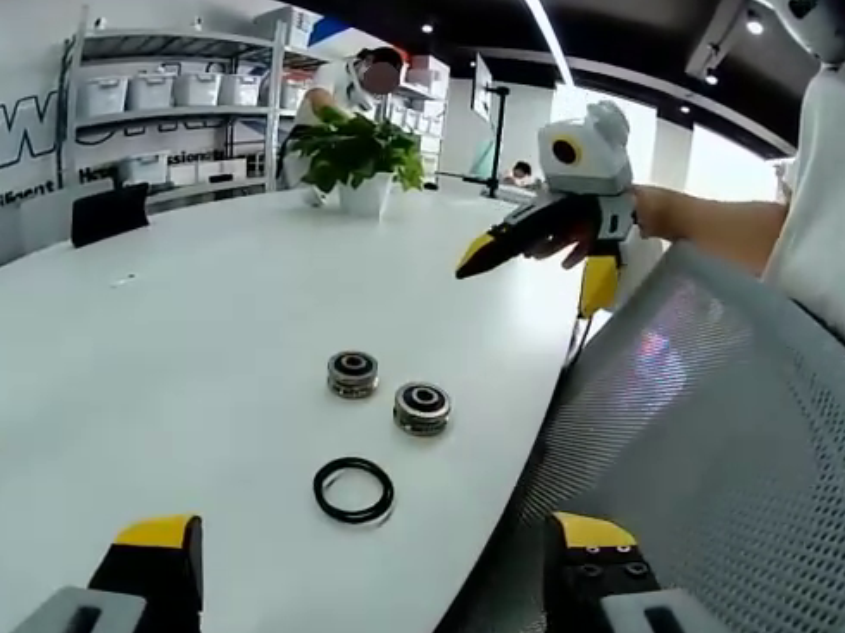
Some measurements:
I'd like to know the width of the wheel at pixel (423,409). 41 millimeters.
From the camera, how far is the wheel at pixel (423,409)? 254 millimeters.
